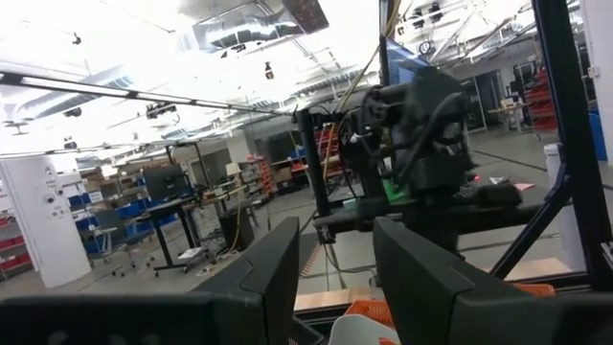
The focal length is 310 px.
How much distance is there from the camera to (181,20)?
143.12 inches

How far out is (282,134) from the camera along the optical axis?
574.2 centimetres

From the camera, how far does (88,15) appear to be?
325.0 centimetres

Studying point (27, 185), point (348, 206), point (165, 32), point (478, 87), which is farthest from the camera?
point (478, 87)

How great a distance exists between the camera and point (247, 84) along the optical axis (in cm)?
534.6

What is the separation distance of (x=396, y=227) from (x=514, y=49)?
620.2 centimetres

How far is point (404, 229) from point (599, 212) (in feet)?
2.18

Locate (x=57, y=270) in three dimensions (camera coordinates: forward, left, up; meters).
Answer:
(4.489, 3.677, -1.392)

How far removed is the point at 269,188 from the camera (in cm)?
566.5

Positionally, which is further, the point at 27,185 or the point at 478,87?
the point at 478,87

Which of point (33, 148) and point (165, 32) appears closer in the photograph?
point (165, 32)

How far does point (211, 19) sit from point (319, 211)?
3451 mm

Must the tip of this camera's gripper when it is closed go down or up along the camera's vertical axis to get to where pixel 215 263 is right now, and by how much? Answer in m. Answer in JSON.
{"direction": "down", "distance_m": 1.110}

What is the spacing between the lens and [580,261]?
24.16 inches

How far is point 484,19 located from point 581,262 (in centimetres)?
557.2

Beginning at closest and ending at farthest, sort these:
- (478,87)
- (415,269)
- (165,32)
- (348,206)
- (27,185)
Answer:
(415,269) → (348,206) → (165,32) → (27,185) → (478,87)

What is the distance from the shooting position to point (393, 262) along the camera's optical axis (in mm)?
86

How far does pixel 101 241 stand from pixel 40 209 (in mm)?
904

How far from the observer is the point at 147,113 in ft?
17.22

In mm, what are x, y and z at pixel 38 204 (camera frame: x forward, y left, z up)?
(4415, 3892, -419)

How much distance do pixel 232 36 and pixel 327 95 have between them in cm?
212.5

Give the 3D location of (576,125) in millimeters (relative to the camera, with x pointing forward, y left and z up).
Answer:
(531, -462, 87)

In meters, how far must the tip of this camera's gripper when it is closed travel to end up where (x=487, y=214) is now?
0.32

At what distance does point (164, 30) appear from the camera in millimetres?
3751

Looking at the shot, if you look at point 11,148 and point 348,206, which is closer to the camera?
point 348,206

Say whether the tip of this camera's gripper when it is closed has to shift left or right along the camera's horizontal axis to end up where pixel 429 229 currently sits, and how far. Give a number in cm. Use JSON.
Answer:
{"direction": "right", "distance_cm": 12.4}

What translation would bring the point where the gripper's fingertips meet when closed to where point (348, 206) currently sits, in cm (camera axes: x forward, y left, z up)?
(104.3, -13.4, -9.6)
